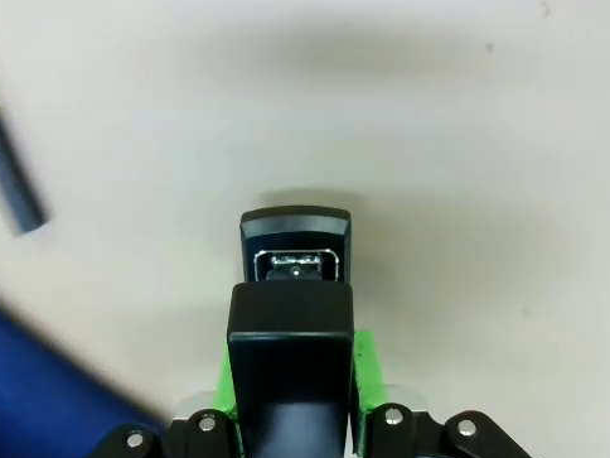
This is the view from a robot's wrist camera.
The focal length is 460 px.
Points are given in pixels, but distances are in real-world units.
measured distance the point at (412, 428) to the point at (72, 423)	14.9 centimetres
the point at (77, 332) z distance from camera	18.2 centimetres
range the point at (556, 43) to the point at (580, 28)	1.3 centimetres
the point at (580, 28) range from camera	13.3 centimetres
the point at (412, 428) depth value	9.8 centimetres
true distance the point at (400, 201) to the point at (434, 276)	3.3 centimetres
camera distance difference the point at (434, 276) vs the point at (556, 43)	3.2 centimetres
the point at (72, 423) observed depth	16.9 centimetres
